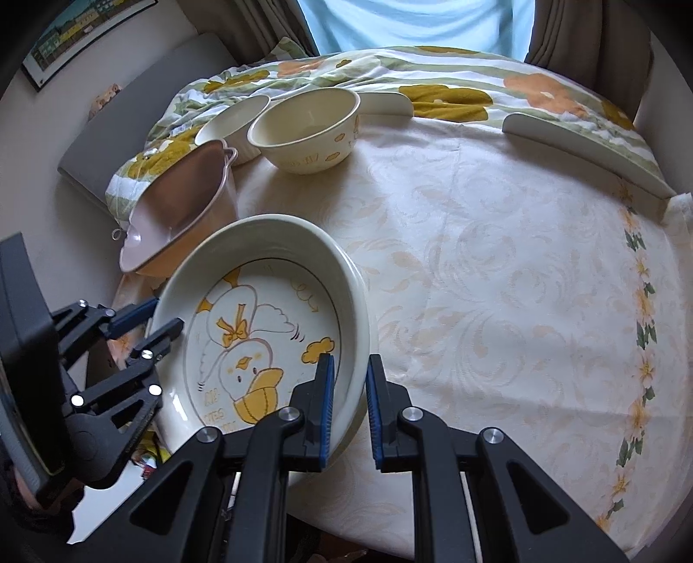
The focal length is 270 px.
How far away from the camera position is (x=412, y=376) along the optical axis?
0.495ft

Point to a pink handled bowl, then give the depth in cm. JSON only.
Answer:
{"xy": [173, 217], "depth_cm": 27.2}

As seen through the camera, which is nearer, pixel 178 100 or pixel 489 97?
pixel 489 97

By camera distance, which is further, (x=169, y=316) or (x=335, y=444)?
(x=169, y=316)

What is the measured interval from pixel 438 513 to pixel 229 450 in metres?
0.062

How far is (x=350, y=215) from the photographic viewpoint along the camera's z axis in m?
0.206

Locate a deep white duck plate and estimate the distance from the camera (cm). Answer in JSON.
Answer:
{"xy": [260, 338], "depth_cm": 15.9}

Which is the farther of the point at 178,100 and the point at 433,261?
the point at 178,100

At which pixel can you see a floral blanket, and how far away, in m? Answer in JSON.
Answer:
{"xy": [433, 78], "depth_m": 0.554}

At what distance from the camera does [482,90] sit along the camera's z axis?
49.2 centimetres

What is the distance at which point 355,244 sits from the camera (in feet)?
0.639

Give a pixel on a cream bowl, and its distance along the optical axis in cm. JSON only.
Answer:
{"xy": [308, 130], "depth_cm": 24.5}

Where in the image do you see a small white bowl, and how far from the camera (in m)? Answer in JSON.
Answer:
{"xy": [234, 121], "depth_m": 0.307}

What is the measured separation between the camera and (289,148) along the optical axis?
194 millimetres

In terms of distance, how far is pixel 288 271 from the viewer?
0.171 m

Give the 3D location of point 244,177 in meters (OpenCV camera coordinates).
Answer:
(-0.117, -0.136, 0.270)

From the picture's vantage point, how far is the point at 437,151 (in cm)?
21.0

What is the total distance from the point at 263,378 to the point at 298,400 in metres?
0.065

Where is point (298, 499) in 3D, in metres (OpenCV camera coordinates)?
(-0.031, 0.134, 0.136)

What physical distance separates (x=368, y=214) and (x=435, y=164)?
3.13 inches

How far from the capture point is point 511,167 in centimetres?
18.5

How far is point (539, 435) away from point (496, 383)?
0.048m
